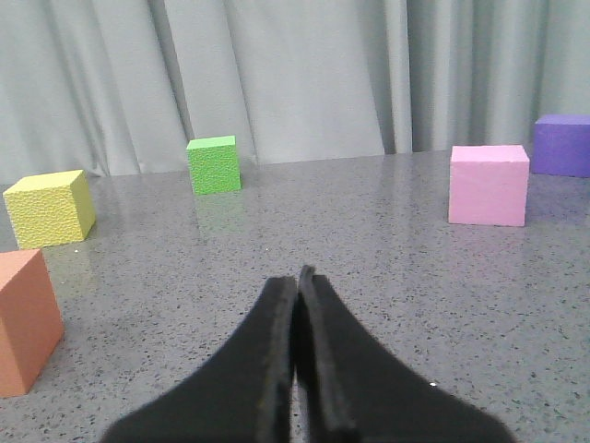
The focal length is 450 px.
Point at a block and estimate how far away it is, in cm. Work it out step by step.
Position in the image: (50, 208)
Endpoints: (44, 174), (55, 244)
Size in pixels = √((55 - 44)² + (244 - 174)²) = 71 px
True size ≈ 7.5 cm
Depth = focal length · true size / size in pixels = 450 · 7.5 / 71 = 47.5 cm
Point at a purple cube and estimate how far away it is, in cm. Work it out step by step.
Position in the image: (562, 136)
Endpoints: (560, 114), (560, 174)
Size in pixels = 174 - 114 = 60 px
True size ≈ 7.3 cm
Depth = focal length · true size / size in pixels = 450 · 7.3 / 60 = 54.8 cm
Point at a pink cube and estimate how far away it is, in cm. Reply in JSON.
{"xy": [489, 174], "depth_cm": 39.3}
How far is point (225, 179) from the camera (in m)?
0.573
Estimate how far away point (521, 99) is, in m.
0.673
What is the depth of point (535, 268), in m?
0.331
